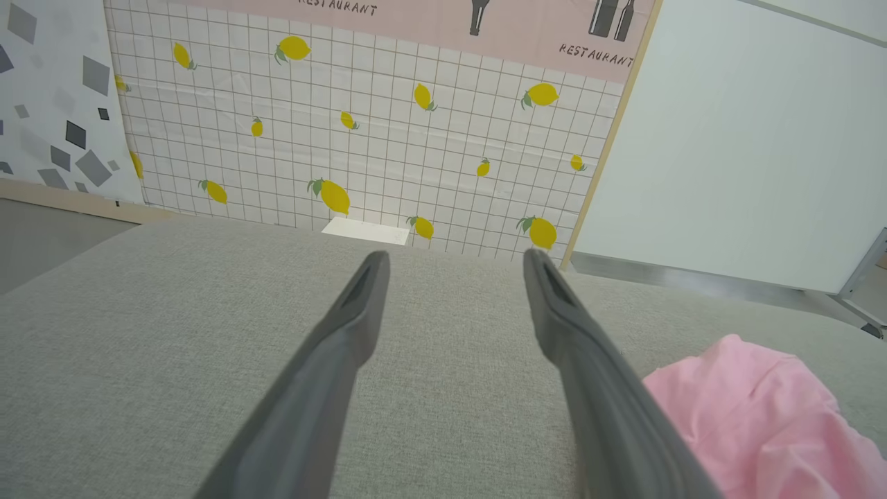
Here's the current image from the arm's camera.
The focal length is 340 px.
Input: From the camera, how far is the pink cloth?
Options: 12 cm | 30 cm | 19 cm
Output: 19 cm
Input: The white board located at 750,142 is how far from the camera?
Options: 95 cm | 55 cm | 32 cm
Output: 95 cm
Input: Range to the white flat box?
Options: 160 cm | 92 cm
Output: 92 cm
